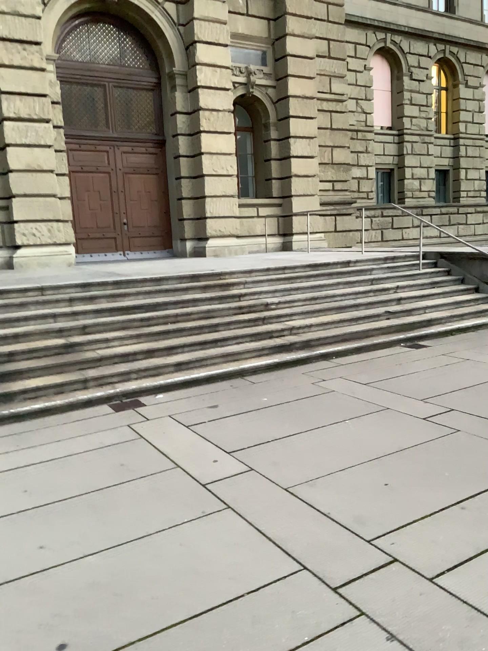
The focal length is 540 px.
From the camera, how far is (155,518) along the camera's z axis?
3154 millimetres

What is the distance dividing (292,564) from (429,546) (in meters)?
0.71

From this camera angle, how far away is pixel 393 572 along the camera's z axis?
8.32ft

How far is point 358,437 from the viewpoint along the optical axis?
4273 millimetres

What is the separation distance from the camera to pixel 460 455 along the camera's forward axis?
3844 millimetres

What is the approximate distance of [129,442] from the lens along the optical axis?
4438 mm

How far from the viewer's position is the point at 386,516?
3045mm

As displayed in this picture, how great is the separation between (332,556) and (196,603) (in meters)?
0.72

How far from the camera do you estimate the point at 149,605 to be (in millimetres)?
2402

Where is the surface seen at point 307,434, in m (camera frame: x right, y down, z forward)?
(0.53, 0.95, 4.40)

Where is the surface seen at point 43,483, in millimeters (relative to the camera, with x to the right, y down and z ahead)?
(-1383, 1141, 3738)

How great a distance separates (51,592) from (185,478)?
4.19 ft

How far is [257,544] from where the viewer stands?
283 centimetres

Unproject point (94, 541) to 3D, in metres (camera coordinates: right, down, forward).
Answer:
(-0.81, 1.22, 2.94)

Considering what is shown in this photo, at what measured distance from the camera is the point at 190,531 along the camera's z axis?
2.99m
